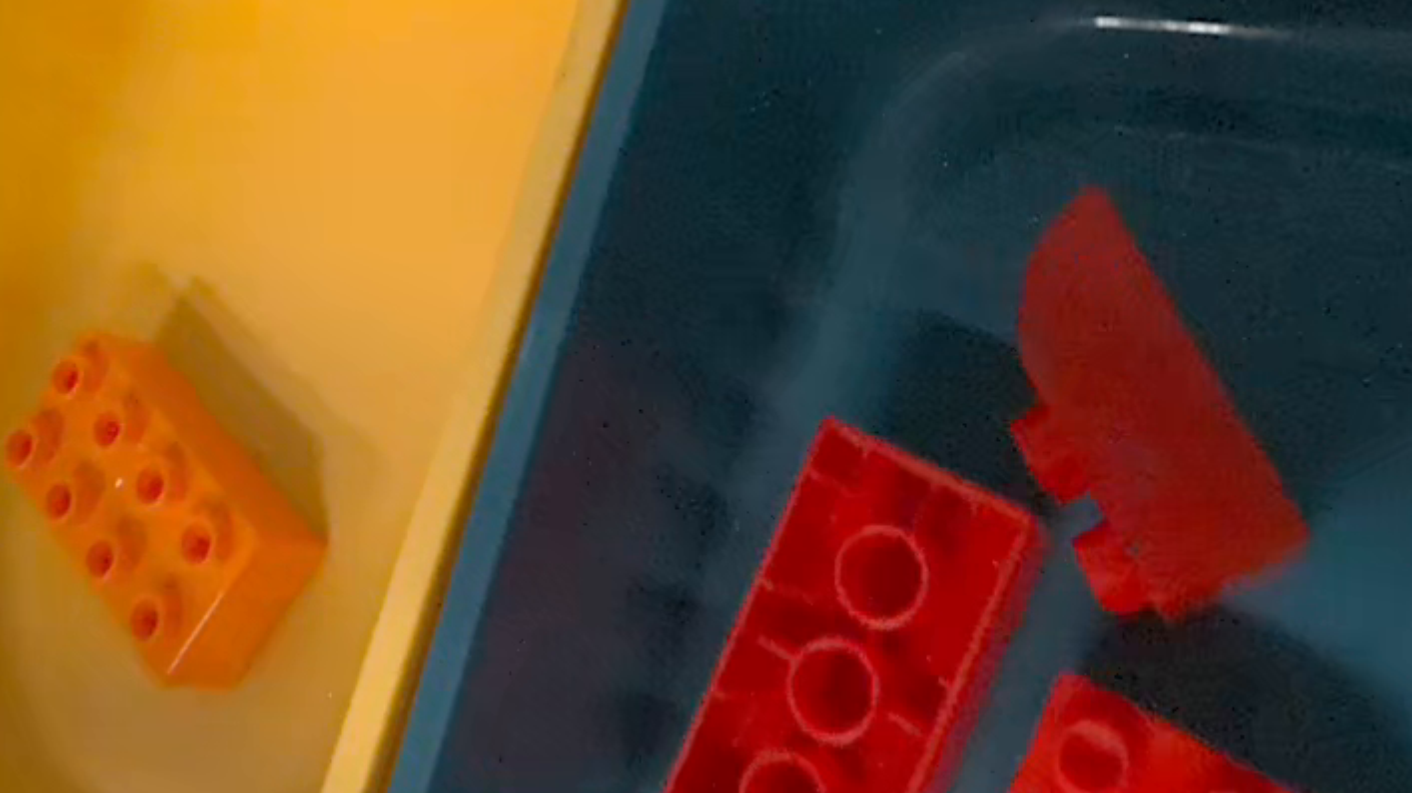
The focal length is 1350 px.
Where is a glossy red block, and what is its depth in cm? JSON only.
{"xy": [895, 572], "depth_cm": 18.7}
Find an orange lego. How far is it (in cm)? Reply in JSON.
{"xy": [148, 490], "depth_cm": 24.9}
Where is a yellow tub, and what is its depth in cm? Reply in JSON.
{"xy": [216, 40], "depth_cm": 29.7}
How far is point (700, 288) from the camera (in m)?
0.195
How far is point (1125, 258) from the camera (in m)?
0.173
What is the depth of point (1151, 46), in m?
0.204
